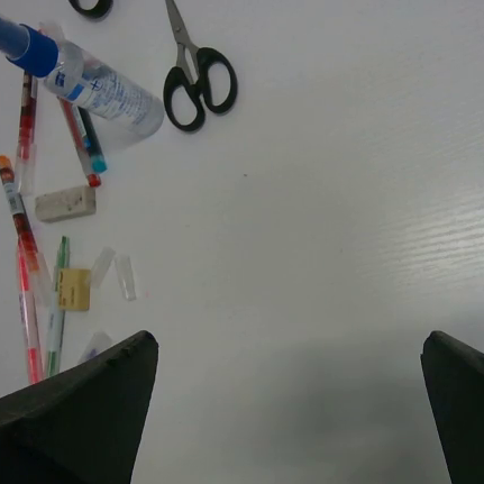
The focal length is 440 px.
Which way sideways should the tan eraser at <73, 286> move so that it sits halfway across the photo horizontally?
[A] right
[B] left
[A]
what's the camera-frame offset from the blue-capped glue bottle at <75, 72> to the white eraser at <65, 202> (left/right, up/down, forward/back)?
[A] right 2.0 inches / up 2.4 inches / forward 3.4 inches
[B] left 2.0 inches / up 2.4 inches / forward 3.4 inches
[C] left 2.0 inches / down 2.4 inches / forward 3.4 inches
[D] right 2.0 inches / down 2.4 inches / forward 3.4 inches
[C]
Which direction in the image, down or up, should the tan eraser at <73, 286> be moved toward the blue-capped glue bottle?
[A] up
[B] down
[A]
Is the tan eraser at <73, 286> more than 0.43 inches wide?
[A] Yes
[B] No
[A]
